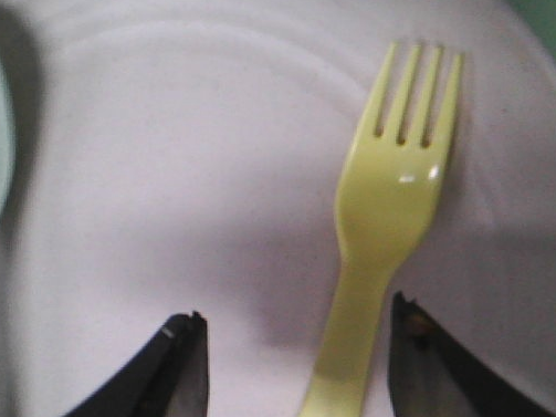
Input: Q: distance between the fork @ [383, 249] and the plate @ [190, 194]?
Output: 57 mm
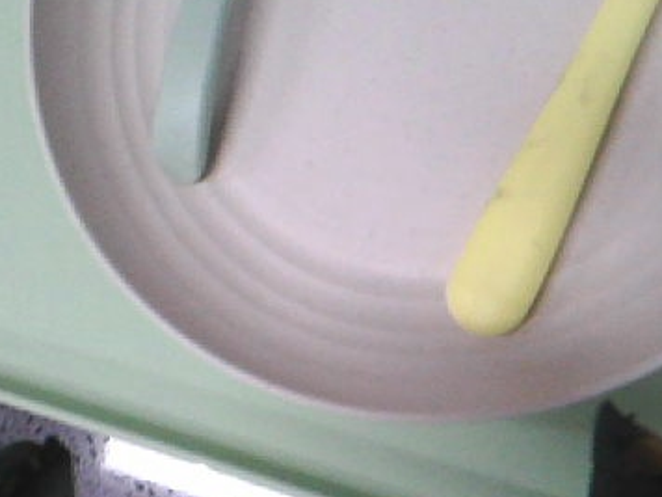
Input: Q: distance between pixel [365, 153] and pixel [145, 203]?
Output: 64 mm
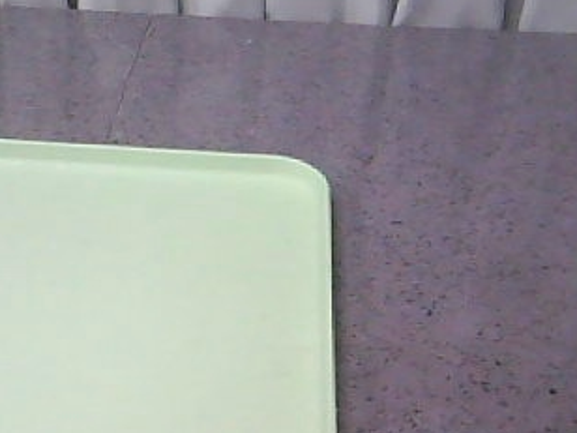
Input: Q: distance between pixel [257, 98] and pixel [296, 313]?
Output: 229 mm
